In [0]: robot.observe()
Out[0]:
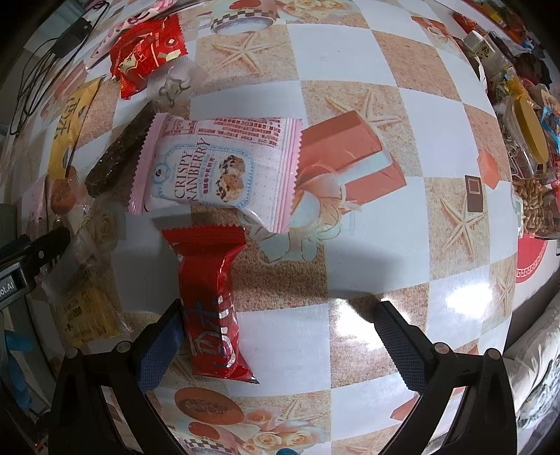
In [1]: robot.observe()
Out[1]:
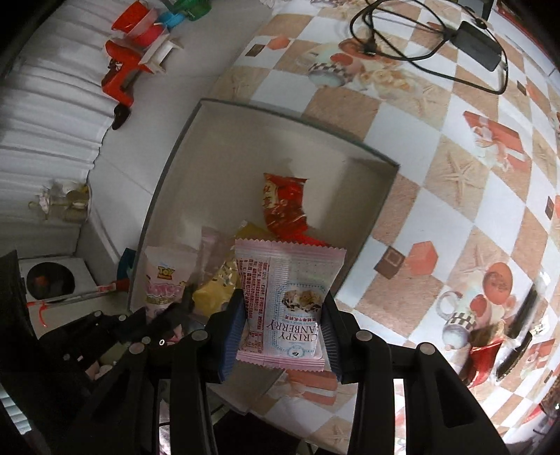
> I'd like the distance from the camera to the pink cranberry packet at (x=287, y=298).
Roughly 0.107 m
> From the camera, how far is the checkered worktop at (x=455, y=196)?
Roughly 0.148 m
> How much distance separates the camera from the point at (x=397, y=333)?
Roughly 0.170 m
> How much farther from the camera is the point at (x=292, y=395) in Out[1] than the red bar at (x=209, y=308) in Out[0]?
0.107 m
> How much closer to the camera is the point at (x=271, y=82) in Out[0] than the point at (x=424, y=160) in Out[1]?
0.045 m
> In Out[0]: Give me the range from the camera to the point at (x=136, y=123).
Roughly 0.107 m
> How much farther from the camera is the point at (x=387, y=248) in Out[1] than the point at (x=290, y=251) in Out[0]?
0.054 m
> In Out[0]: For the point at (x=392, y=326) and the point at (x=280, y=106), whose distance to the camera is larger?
The point at (x=280, y=106)
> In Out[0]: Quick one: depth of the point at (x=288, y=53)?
Roughly 0.109 m
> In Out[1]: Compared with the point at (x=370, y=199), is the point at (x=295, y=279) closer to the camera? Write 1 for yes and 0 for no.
1
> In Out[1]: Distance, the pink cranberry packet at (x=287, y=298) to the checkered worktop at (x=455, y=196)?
Roughly 0.176 m
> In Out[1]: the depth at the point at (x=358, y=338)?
Roughly 0.071 m
